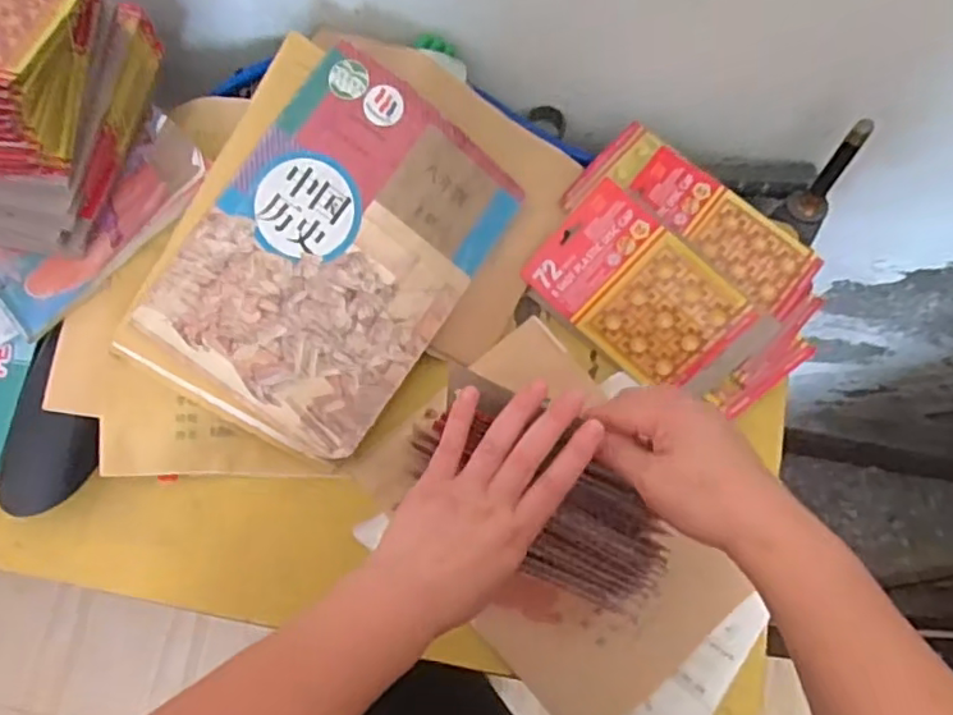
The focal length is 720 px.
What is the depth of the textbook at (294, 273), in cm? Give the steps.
Edges: (422, 97), (227, 417)
True span: about 27.5 cm
Span in pixels = sqrt((422 - 227)^2 + (417 - 97)^2) = 375 px
Distance from the camera = focal length * true span / span in pixels = 720 * 27.5 / 375 = 52.8 cm
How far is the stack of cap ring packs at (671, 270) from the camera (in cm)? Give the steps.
Edges: (565, 195), (800, 365)
True span: about 22.3 cm
Span in pixels = sqrt((800 - 565)^2 + (365 - 195)^2) = 290 px
Distance from the camera = focal length * true span / span in pixels = 720 * 22.3 / 290 = 55.4 cm
